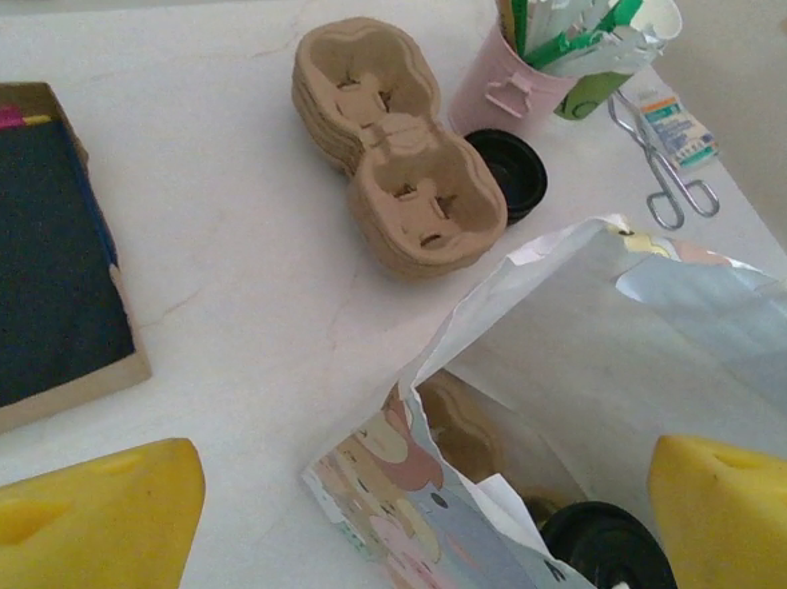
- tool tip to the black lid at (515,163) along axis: 42.3cm.
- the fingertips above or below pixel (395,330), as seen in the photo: Below.
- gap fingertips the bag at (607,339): 18.8cm.
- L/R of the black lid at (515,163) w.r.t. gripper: Right.
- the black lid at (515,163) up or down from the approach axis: Down.
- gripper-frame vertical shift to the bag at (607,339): Down 7.1cm.
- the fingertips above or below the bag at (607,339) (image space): Below.
